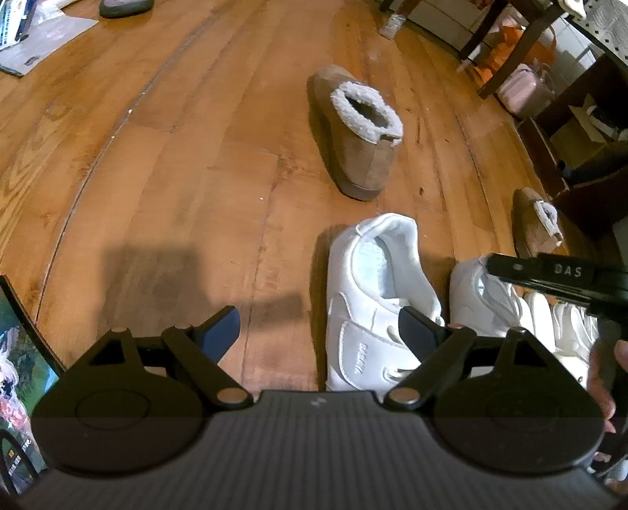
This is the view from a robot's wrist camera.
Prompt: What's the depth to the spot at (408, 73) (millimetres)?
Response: 615

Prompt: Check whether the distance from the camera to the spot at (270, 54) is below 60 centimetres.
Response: Yes

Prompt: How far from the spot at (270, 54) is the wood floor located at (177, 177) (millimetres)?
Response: 311

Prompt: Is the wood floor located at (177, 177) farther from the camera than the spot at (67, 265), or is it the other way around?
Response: wood floor located at (177, 177)

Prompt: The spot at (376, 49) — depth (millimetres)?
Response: 610

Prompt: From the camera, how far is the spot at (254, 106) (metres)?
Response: 0.358

